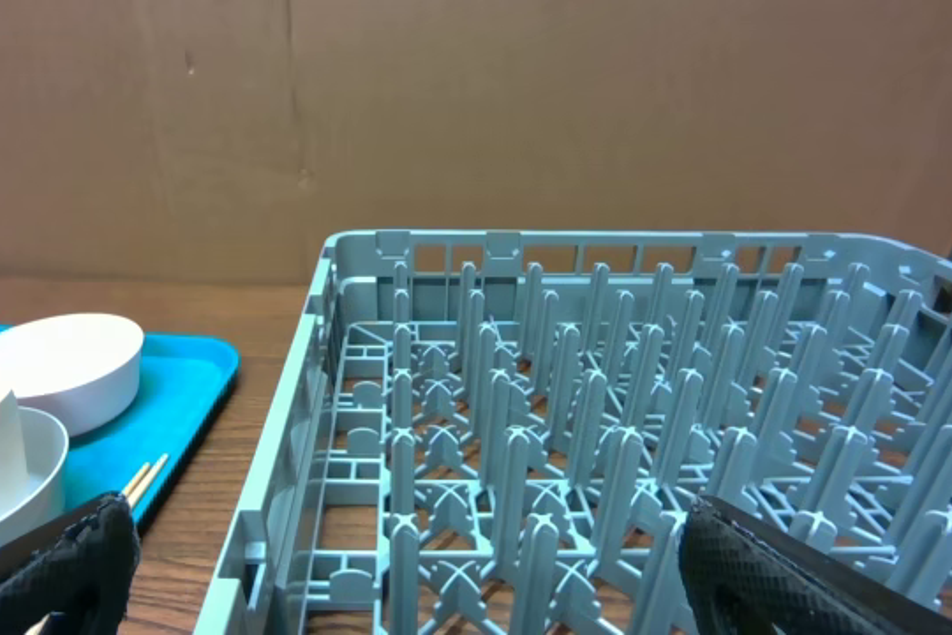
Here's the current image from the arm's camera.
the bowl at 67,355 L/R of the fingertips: Left.
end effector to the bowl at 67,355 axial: 0.312 metres.
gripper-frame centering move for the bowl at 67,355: 0.263 metres to the left and 0.139 metres down.
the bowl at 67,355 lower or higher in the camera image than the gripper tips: Higher.
